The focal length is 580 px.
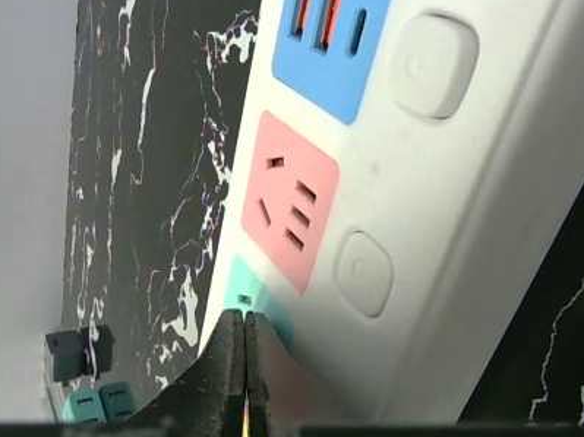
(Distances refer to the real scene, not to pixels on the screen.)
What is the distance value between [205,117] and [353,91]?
0.444ft

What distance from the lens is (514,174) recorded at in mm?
92

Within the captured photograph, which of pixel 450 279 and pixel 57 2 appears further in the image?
pixel 57 2

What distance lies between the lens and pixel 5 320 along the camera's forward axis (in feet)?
1.983

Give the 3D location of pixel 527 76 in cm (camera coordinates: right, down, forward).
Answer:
(3.3, -2.0, 8.4)

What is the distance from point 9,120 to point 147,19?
0.827ft

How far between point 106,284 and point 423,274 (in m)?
0.331

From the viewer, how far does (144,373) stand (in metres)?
0.338

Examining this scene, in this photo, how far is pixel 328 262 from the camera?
0.123 m

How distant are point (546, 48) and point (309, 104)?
52 mm

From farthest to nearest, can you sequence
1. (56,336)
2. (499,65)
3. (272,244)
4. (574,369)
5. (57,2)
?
(56,336) → (57,2) → (272,244) → (574,369) → (499,65)

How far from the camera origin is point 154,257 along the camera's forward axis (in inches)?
12.01

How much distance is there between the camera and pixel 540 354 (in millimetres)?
118

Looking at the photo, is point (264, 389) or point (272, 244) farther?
point (272, 244)

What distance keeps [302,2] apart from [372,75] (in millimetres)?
30

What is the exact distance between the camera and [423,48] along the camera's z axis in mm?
96

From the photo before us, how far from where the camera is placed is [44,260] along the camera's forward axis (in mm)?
579

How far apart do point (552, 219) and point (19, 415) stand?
76.9cm

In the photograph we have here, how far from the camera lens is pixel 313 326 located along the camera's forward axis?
12.8 centimetres

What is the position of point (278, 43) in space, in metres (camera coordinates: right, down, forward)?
(-0.003, -0.040, 0.132)

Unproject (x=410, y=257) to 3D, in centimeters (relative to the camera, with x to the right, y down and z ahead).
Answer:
(2.1, 0.7, 10.3)

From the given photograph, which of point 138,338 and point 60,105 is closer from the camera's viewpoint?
point 138,338

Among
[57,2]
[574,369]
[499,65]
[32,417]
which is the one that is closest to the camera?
[499,65]
